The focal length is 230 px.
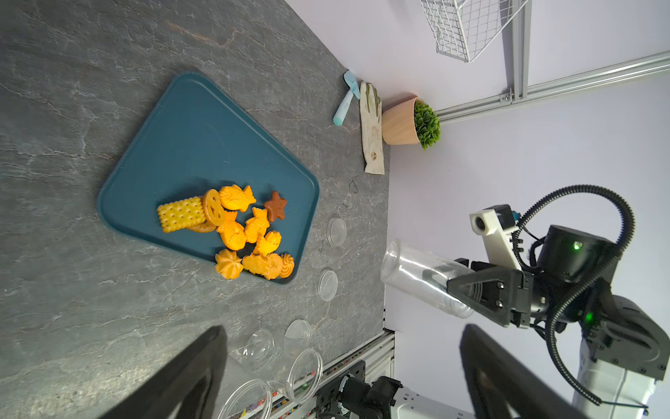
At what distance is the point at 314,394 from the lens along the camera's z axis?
506 millimetres

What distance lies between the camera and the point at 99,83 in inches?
9.87

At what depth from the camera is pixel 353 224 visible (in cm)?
64.1

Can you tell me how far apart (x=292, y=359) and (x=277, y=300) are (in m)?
0.12

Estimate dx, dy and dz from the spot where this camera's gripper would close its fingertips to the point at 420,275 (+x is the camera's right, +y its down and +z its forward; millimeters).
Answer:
(100, 28, 190)

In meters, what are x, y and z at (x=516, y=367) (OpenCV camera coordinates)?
(0.054, 0.045, 0.070)

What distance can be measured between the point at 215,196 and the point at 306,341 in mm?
338

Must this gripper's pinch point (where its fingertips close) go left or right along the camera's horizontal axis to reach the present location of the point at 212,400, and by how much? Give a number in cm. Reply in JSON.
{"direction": "left", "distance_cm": 4.6}

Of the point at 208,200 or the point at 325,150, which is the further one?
the point at 325,150

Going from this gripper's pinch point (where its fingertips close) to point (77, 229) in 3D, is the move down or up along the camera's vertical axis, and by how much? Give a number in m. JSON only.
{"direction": "up", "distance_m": 0.028}

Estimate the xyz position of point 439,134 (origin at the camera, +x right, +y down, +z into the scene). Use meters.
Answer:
(0.328, -0.217, 0.756)

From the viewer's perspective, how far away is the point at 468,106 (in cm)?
76.3

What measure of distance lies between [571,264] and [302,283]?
413 mm

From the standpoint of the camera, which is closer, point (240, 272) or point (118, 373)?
point (118, 373)

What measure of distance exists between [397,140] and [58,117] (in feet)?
2.40

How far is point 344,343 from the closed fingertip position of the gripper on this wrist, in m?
0.57

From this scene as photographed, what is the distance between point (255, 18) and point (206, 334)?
0.49 meters

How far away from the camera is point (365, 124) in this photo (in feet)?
2.28

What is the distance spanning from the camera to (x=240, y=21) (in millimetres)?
387

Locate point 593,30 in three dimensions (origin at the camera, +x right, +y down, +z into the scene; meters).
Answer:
(0.535, -0.344, 0.490)

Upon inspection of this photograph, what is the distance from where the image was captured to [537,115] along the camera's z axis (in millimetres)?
674

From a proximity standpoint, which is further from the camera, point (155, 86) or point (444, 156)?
point (444, 156)

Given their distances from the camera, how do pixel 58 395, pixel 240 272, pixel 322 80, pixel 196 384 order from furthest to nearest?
pixel 322 80 → pixel 240 272 → pixel 58 395 → pixel 196 384

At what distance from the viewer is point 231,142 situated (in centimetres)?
36.6

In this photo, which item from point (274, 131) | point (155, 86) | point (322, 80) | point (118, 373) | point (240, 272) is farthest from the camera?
point (322, 80)

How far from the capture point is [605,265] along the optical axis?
0.871 ft

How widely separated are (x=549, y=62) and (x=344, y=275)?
709mm
